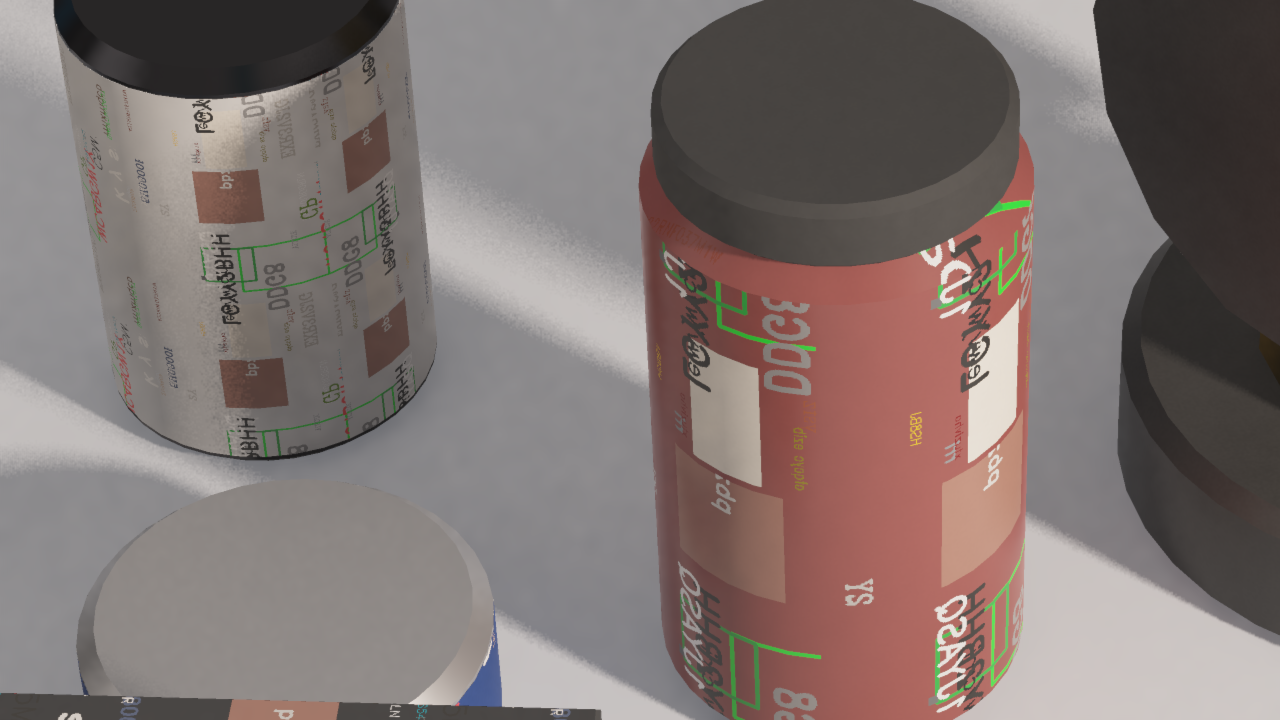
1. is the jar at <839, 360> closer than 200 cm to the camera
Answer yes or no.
Yes
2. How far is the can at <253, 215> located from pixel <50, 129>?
16.0 cm
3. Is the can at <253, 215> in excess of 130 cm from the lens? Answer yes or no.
No
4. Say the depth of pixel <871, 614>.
83.0 cm
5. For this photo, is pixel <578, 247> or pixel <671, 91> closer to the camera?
Pixel <671, 91>
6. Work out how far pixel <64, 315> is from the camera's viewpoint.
97.6 cm
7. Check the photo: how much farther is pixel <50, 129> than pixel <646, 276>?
21.9 cm
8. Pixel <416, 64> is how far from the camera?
104.3 cm
